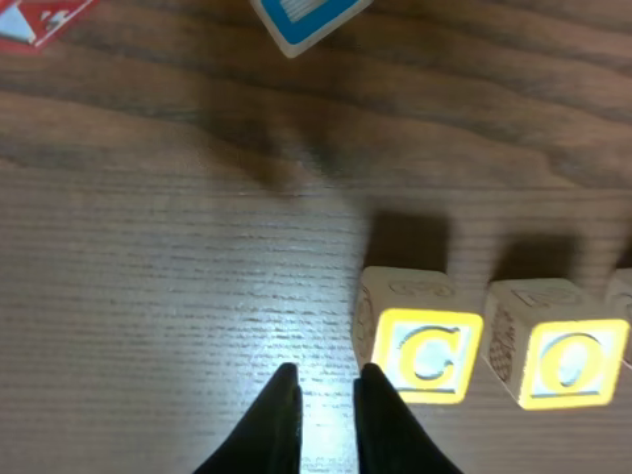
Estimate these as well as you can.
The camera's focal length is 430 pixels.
Depth ordering question: point (453, 391) in front of point (381, 389) relative to the camera?

No

Which is the closer of the two, point (195, 396) or point (465, 49)?

Point (465, 49)

What is the direct line distance between point (465, 49) and point (381, 389) (centimetres)? No need to be exact.

10 cm

